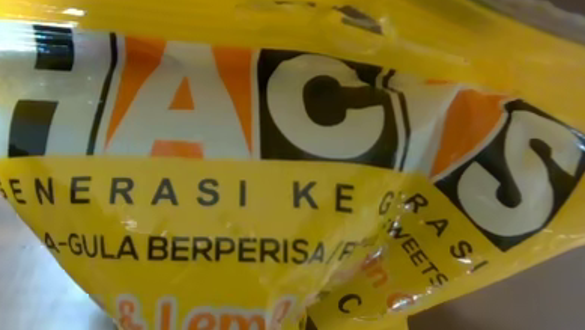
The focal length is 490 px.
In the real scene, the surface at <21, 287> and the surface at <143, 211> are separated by 3.9 in, point to point.
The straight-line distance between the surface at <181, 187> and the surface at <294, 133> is 0.7 in.
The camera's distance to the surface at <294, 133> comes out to 2.9 in.
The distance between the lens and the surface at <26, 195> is 2.6 in.
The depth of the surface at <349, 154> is 3.0 in.
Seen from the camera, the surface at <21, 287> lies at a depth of 5.4 in.
